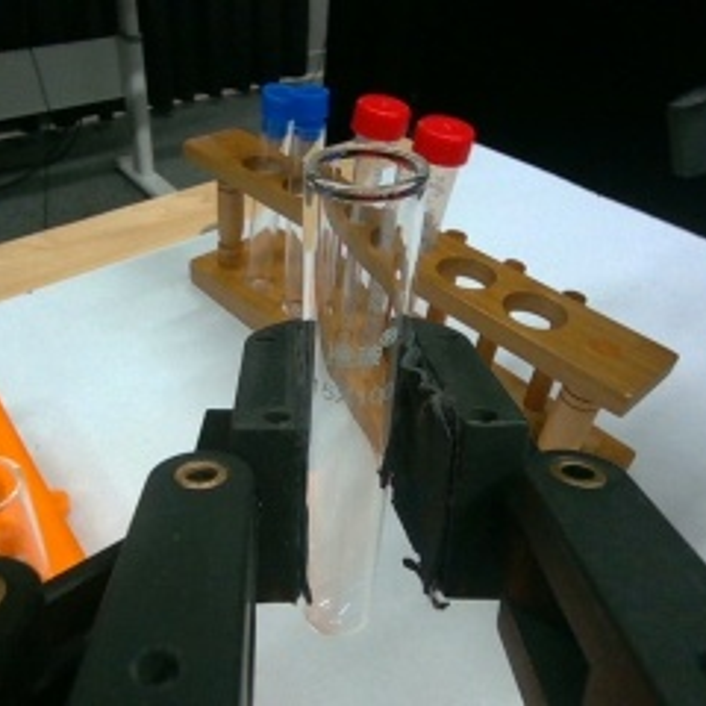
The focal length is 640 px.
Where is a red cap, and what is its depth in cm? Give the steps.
Pixel: (445, 133)
Opposite edges: (415, 131), (468, 149)
Span in the image = sqrt((468 - 415)^2 + (149 - 131)^2) = 56 px
Real span ≈ 2.0 cm
Distance = focal length * real span / span in the image = 640 * 2.0 / 56 = 22.9 cm
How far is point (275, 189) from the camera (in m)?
0.287
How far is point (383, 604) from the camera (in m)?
0.229
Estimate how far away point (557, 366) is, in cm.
20.7
